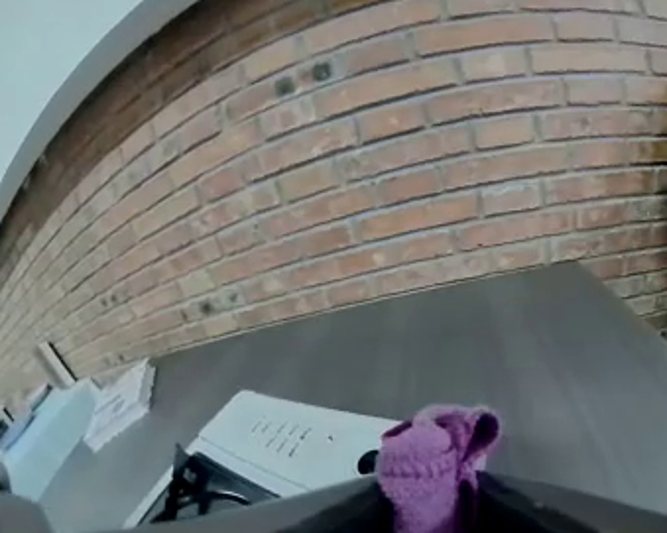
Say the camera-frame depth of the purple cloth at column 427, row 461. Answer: about 7.2 cm
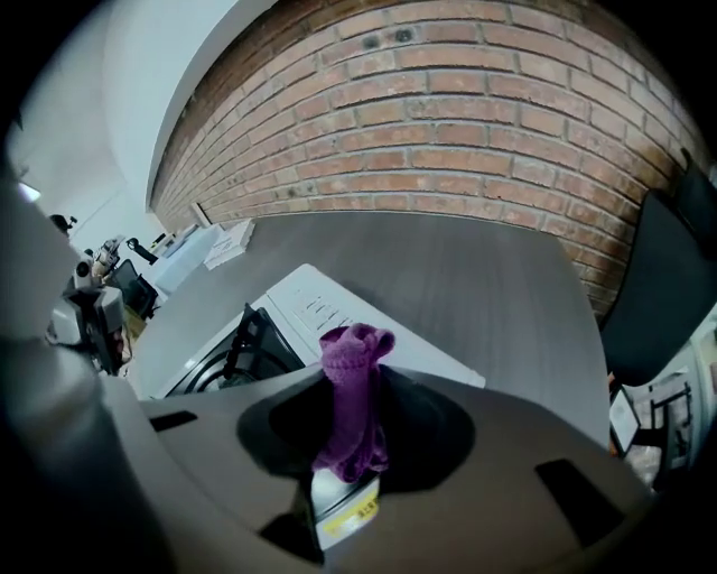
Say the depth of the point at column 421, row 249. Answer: about 34.5 cm
